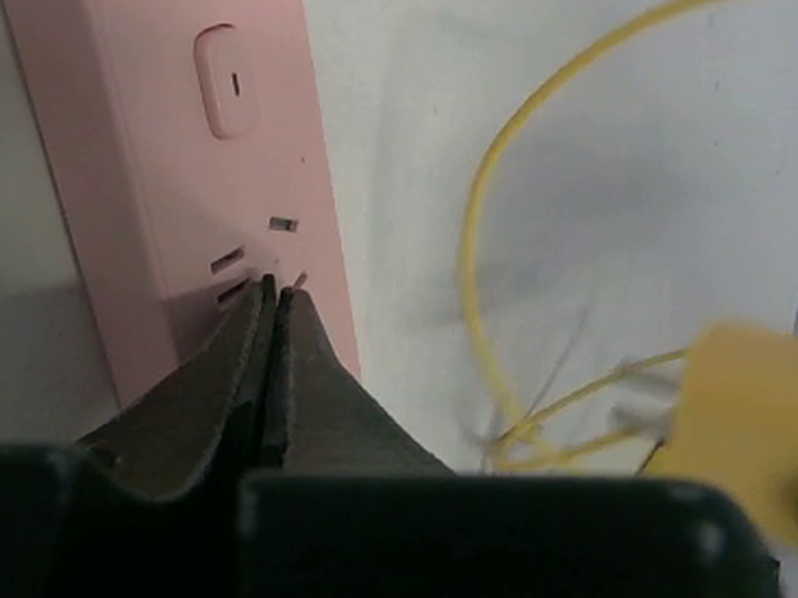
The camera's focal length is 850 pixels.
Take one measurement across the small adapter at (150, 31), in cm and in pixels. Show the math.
Real size ≈ 4.7 cm
Edges: (18, 53), (303, 7)
Size in the image = √((303 - 18)² + (53 - 7)²) = 289 px
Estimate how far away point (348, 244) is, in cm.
21.3
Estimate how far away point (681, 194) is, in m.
0.393
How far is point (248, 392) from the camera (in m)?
0.096
